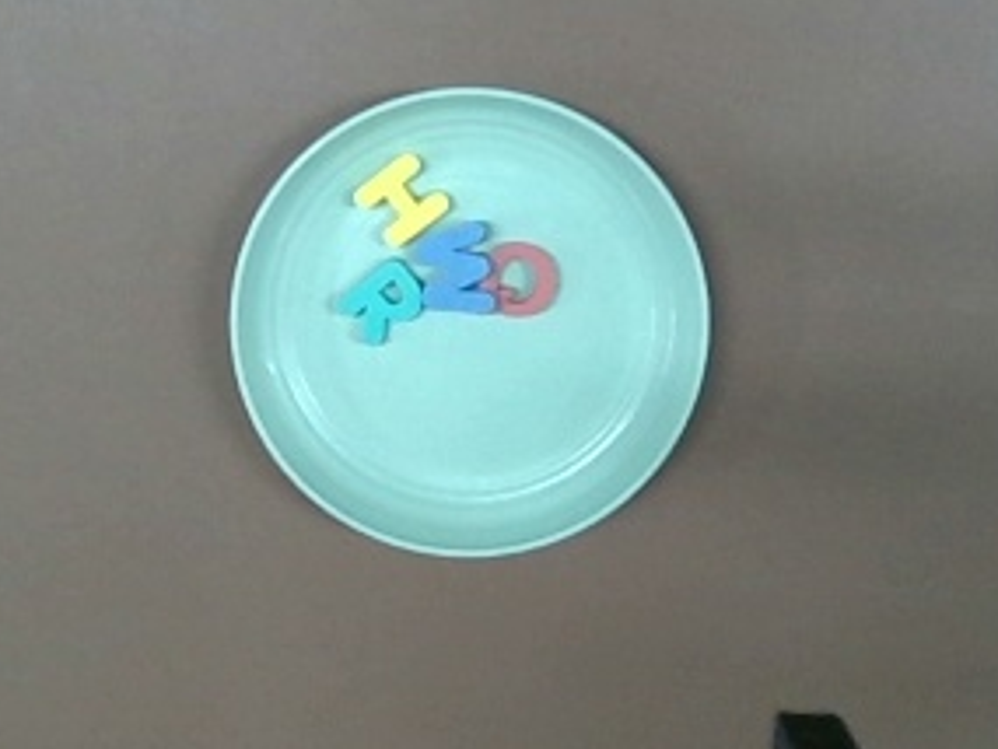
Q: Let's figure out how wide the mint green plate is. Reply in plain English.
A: Best guess: 0.200 meters.
